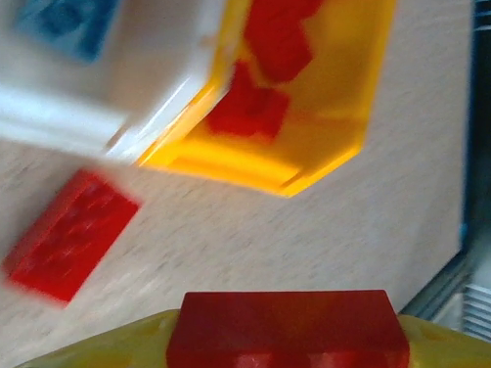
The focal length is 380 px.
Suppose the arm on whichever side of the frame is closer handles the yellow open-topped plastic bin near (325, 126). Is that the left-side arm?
no
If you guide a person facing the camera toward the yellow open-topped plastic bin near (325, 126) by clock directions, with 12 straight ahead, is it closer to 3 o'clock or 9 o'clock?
9 o'clock
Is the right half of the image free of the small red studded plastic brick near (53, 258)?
yes
